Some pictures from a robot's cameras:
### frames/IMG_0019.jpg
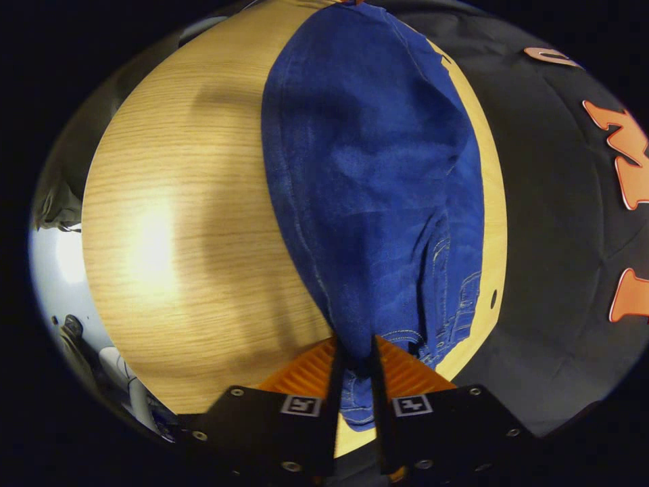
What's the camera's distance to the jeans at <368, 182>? About 121 millimetres from the camera.
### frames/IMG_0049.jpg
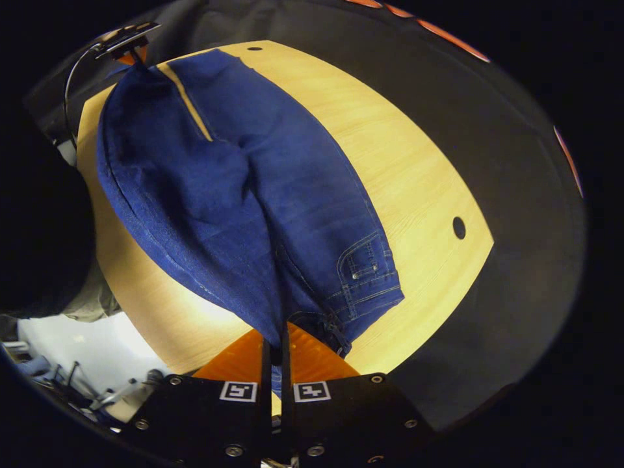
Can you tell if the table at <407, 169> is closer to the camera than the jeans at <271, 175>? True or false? False.
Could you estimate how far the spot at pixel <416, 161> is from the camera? Its depth is about 352 millimetres.
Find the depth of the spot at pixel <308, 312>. Around 199 millimetres.
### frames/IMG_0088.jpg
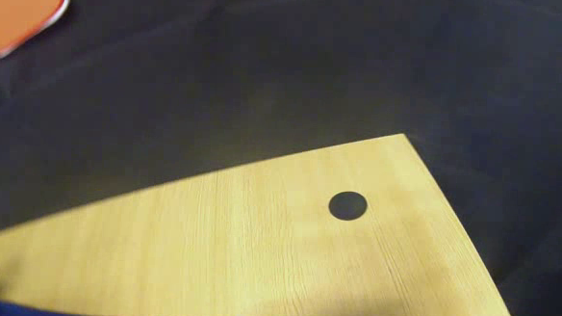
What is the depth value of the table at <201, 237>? It's roughly 358 millimetres from the lens.
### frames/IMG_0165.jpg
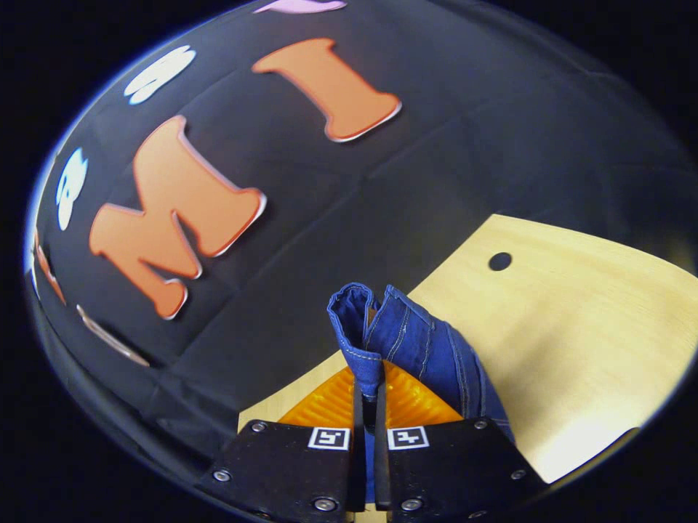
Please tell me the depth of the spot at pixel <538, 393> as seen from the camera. The camera is 169 millimetres from the spot at pixel <538, 393>.
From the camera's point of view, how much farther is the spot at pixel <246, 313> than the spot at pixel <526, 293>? That's about 85 millimetres.
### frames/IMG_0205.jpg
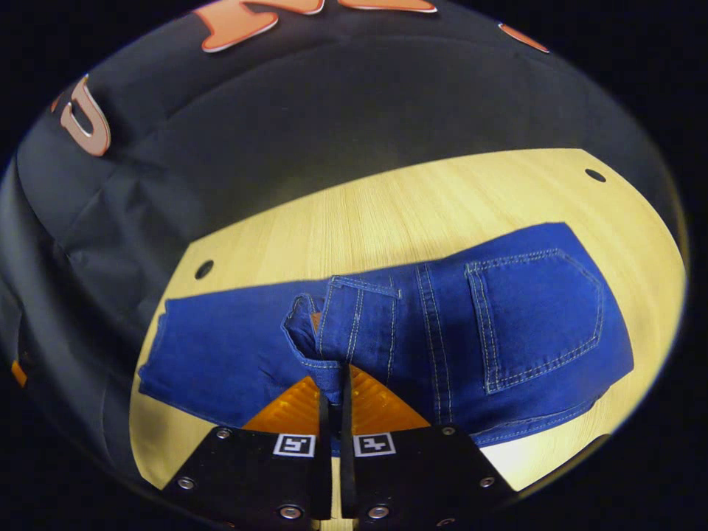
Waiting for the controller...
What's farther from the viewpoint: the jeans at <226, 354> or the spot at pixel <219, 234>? The spot at pixel <219, 234> is the farther one.
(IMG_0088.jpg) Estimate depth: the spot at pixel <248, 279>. About 303 millimetres.
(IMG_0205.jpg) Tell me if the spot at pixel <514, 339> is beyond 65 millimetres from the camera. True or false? True.
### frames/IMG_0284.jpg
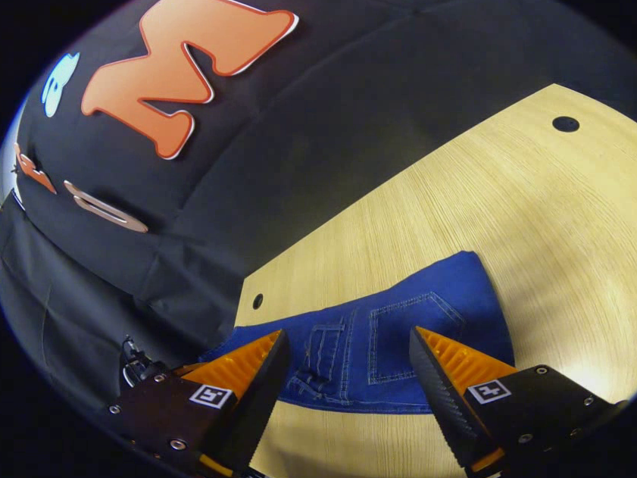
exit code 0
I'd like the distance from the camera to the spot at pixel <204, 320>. I'd say 807 millimetres.
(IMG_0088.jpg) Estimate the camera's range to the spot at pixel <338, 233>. Roughly 332 millimetres from the viewpoint.
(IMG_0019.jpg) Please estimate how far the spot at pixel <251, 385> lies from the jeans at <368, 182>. Roughly 152 millimetres in a straight line.
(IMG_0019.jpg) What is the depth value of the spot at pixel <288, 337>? Estimated at 108 millimetres.
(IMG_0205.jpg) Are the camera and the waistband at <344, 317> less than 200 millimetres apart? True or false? True.
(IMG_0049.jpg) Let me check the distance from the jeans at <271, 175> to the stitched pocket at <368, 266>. That's roughly 178 millimetres.
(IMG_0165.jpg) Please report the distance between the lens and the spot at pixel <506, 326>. It's 285 millimetres away.
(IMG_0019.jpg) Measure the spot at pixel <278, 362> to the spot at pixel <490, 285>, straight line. roughly 419 millimetres
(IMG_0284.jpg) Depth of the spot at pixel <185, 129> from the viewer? Approximately 332 millimetres.
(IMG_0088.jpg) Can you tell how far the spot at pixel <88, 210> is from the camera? About 439 millimetres from the camera.
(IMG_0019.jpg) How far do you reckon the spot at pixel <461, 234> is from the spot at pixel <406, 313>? I'd say 123 millimetres.
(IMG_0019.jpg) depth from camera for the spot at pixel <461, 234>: About 196 millimetres.
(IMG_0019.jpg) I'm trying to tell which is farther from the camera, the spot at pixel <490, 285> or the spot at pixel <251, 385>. The spot at pixel <490, 285> lies farther out.
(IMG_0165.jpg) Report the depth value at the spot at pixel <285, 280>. I'd estimate 380 millimetres.
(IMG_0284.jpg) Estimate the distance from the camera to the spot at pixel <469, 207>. It's about 305 millimetres away.
